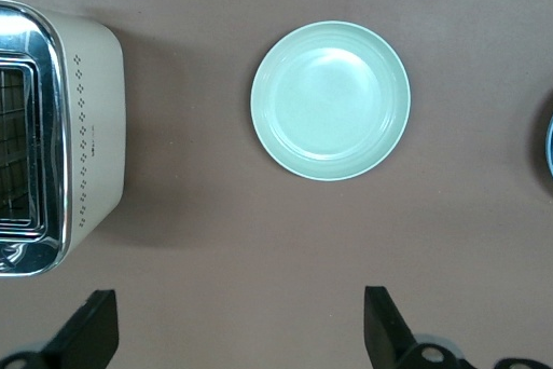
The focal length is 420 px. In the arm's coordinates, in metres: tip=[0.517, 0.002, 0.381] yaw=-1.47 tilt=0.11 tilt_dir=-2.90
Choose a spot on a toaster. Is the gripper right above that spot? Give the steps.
Toaster: pixel (84, 136)
Spot straight below the gripper: (256, 132)
Gap right in the image ≈ -0.163 m
Gap up in the image ≈ 0.021 m
Image right, in the arm's axes = (cos(yaw), sin(yaw)) = (cos(-1.47), sin(-1.47)) = (0.101, -0.995)
Image up, in the arm's axes = (-sin(yaw), cos(yaw)) = (0.995, 0.101)
Move = gap right × image right + gap up × image up = -0.163 × (0.101, -0.995) + 0.021 × (0.995, 0.101) = (0.004, 0.164) m
New position = tip + move = (0.517, 0.002) + (0.004, 0.164) = (0.521, 0.166) m
Distance to move = √(0.004² + 0.164²) = 0.164 m
Lined up (within 0.02 m)? 0.164 ≥ 0.02, so no
